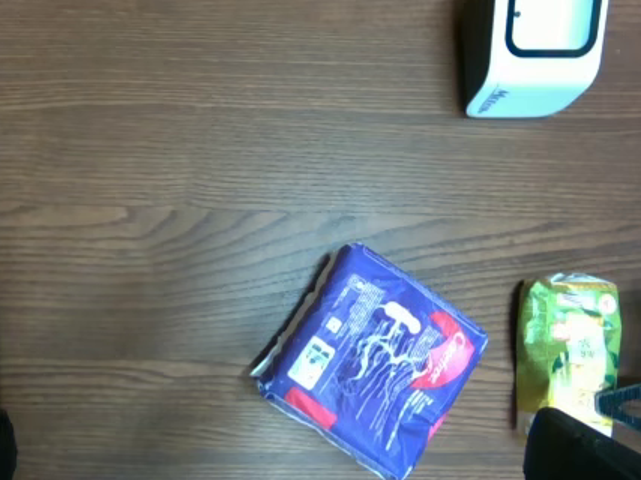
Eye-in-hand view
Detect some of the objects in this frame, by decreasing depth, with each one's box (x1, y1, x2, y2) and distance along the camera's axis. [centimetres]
green snack packet: [516, 274, 621, 436]; 37.4 cm
purple snack package: [252, 243, 488, 480]; 33.8 cm

